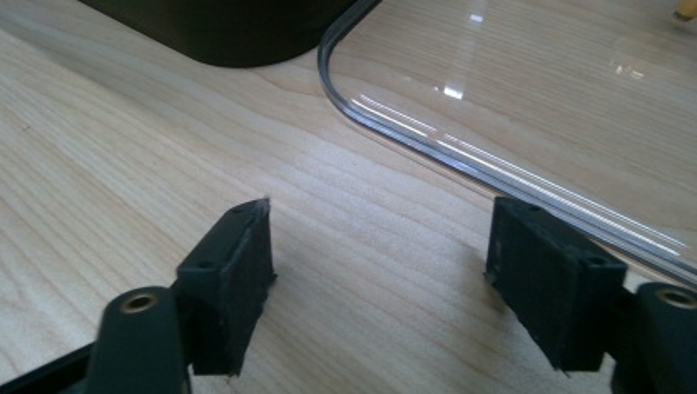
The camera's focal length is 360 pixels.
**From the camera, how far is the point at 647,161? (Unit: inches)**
5.0 inches

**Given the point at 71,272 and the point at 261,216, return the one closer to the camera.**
The point at 261,216

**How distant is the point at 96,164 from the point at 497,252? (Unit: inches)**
5.3 inches

